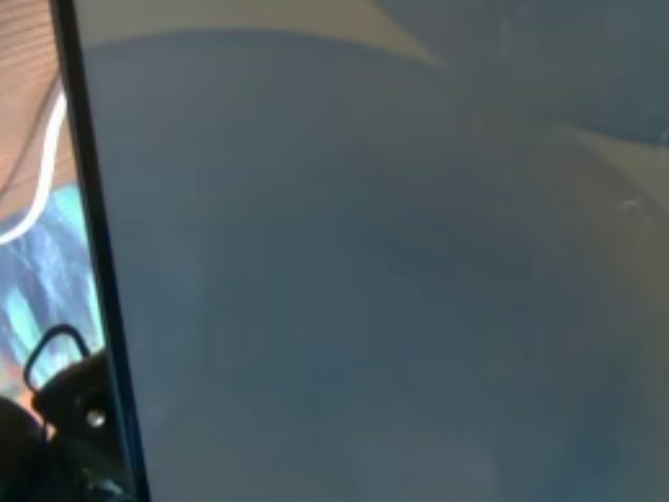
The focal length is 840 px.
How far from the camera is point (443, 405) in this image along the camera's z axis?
0.08 meters

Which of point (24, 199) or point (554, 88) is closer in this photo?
point (554, 88)

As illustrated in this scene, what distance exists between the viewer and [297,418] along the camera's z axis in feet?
0.27

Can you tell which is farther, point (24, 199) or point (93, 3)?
point (24, 199)

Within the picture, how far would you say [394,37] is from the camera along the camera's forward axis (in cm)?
6.7

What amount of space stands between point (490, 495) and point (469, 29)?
0.04 m

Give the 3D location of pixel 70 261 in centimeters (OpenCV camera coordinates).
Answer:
(-32.2, 1.6, 114.7)

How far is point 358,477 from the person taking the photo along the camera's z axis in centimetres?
8.1

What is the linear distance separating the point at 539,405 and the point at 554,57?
31 millimetres

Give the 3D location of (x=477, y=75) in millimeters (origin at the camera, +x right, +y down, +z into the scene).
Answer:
(11, -14, 66)

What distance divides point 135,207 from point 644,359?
46mm

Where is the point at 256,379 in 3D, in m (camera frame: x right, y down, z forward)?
(-0.007, 0.012, 0.081)

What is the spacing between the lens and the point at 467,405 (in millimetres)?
76

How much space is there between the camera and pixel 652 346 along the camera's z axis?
6.9 cm

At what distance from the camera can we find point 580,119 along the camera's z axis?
2.56 inches

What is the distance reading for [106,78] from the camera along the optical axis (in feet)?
0.24

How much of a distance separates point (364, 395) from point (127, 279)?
0.02 meters

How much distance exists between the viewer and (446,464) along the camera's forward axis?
0.08 metres

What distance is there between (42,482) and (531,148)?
19.03 inches

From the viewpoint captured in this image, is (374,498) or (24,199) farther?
(24,199)
